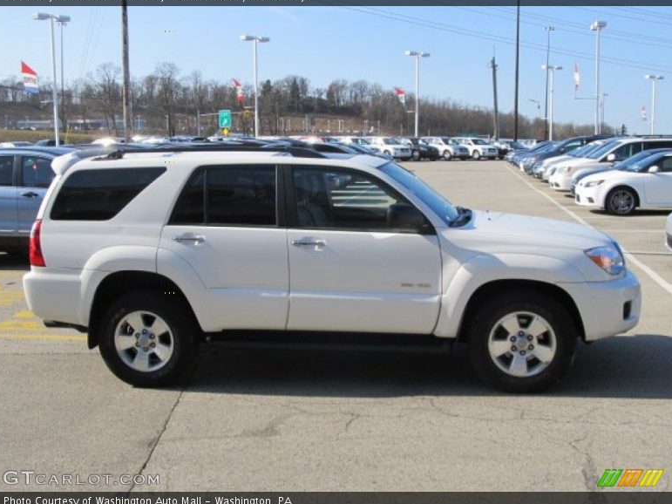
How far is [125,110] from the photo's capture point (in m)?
29.4

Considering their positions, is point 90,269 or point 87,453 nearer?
point 87,453

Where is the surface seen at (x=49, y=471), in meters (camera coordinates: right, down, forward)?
(-1.64, 1.25, 4.31)

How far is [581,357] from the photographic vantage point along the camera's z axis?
6445mm

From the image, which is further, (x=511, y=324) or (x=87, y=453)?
(x=511, y=324)

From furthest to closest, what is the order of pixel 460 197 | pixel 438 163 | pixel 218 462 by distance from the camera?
1. pixel 438 163
2. pixel 460 197
3. pixel 218 462

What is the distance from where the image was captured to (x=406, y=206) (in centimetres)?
543

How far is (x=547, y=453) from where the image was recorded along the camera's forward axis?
14.7 ft

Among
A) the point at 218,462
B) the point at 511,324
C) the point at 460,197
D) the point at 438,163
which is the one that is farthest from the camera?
the point at 438,163

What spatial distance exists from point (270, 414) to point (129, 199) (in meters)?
1.97

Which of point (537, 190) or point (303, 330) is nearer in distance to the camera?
point (303, 330)

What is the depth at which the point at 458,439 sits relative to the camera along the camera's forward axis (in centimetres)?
470

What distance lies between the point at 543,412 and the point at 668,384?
122cm

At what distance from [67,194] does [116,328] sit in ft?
3.66

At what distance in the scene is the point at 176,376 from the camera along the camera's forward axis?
5.70m

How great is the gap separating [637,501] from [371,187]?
2806mm

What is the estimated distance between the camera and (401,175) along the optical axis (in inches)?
236

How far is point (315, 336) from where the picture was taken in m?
5.63

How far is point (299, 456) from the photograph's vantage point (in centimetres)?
449

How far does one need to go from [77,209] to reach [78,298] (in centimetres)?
69

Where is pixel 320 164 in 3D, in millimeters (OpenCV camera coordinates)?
(-119, -663, 5677)

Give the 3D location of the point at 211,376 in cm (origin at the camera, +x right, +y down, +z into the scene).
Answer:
(-101, 101, 611)

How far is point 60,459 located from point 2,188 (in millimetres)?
7706
